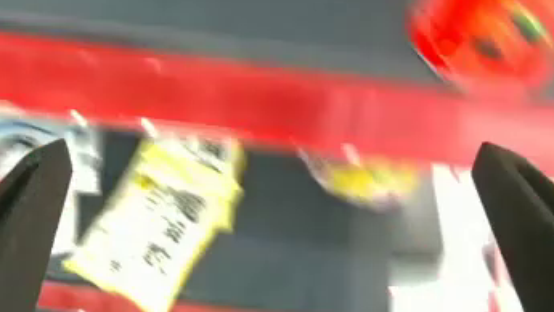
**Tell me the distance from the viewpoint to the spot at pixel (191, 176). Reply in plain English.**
By my estimate, the spot at pixel (191, 176) is 0.65 m from the camera.

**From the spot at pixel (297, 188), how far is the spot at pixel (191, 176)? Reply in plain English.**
Measured in 3D, the distance from the spot at pixel (297, 188) to the spot at pixel (191, 176) is 0.14 m.

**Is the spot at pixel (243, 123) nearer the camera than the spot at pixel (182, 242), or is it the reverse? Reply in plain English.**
Comparing how far the spot at pixel (243, 123) and the spot at pixel (182, 242) are from the camera, the nearer is the spot at pixel (243, 123).

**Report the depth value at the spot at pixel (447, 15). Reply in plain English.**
The spot at pixel (447, 15) has a depth from the camera of 0.22 m.

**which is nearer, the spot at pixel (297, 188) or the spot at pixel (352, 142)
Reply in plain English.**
Between the spot at pixel (297, 188) and the spot at pixel (352, 142), the one that comes first in depth is the spot at pixel (352, 142).

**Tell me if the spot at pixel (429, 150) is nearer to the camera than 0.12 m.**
no

